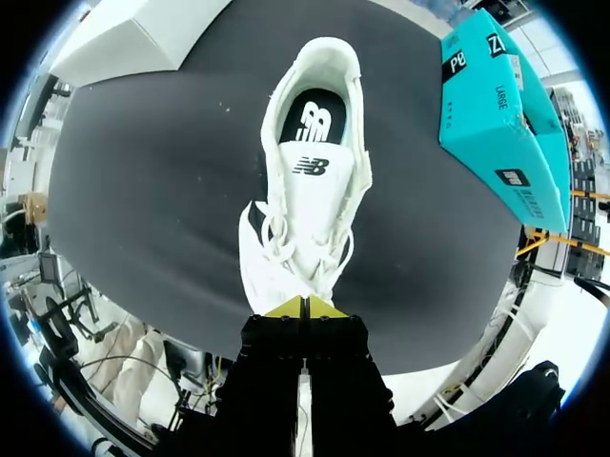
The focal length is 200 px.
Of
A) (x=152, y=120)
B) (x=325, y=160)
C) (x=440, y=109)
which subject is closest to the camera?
(x=325, y=160)

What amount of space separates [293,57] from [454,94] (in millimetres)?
247

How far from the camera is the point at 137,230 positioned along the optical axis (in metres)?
0.212

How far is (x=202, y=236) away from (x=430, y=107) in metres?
0.376

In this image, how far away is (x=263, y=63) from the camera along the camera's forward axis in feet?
0.662

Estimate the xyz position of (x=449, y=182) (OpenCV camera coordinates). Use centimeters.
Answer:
(22.0, -6.5, 25.0)

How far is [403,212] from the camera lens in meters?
0.247

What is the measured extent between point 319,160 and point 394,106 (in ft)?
0.647

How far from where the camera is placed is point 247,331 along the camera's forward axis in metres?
0.067

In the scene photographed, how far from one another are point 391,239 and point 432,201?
0.287 ft

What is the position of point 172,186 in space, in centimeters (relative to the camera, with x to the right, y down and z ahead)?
(-17.0, -4.9, 21.2)

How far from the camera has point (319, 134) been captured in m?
0.181

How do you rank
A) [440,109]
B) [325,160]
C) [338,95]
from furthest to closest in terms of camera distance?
1. [440,109]
2. [338,95]
3. [325,160]

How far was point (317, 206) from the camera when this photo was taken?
0.442 feet

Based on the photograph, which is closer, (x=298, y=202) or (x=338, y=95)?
(x=298, y=202)

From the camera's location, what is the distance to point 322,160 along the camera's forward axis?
0.405 feet

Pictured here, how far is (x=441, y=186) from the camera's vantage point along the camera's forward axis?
0.249 meters

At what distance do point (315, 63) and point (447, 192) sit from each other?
256mm

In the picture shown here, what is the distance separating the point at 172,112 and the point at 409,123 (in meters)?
0.329

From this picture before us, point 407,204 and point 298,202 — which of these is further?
point 407,204

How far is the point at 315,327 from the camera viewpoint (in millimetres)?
73

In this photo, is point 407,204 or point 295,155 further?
point 407,204

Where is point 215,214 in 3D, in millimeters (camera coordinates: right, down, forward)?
(-107, -12, 222)
